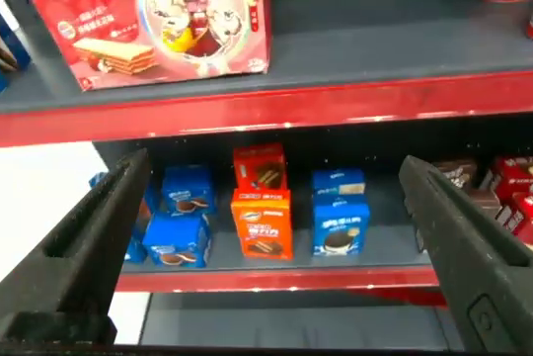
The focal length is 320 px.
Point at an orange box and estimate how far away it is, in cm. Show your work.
Position in the image: (262, 214)
Endpoints: (235, 223), (290, 223)
Apparent size = 290 - 235 = 55 px
Real size ≈ 10.2 cm
Depth = focal length × real size / apparent size = 320 × 10.2 / 55 = 59.3 cm
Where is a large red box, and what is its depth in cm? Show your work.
Position in the image: (132, 43)
Endpoints: (58, 44), (269, 44)
Apparent size = 269 - 58 = 211 px
Real size ≈ 22.8 cm
Depth = focal length × real size / apparent size = 320 × 22.8 / 211 = 34.6 cm
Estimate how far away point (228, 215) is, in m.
0.767
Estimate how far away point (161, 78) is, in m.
0.372
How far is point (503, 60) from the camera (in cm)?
33.7
